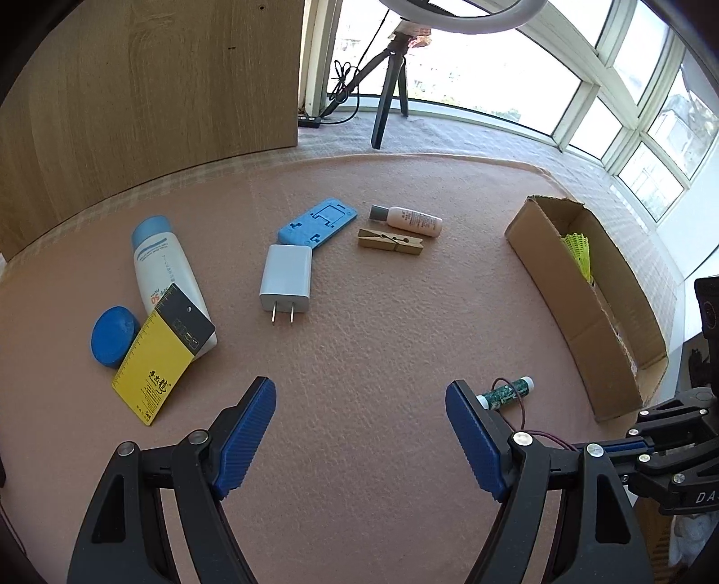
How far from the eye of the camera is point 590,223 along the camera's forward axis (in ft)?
0.967

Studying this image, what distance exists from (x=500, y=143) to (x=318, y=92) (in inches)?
17.01

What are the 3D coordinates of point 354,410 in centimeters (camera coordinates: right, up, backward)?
(-0.5, -6.9, -17.5)

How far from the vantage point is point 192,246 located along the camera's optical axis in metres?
0.217

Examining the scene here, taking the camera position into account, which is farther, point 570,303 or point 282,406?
point 570,303

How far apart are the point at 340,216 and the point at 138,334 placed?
206 mm

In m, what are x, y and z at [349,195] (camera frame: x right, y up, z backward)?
(-0.013, 0.121, -0.284)

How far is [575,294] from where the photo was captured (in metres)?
0.214

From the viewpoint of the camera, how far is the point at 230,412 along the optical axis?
0.275ft

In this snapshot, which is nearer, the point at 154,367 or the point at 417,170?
the point at 154,367

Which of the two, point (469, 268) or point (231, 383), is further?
point (469, 268)

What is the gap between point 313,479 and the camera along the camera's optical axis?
14.7cm

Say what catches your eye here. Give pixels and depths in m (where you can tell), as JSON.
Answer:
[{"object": "tall light-wood panel", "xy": [148, 81]}, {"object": "sunlit white-framed window", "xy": [620, 90]}, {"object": "black tripod", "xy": [388, 86], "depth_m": 0.305}]

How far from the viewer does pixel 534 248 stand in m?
0.258

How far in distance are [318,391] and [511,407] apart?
0.154 m

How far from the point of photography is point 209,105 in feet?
0.750

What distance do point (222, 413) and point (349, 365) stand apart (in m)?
0.115

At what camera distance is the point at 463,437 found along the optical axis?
0.296ft
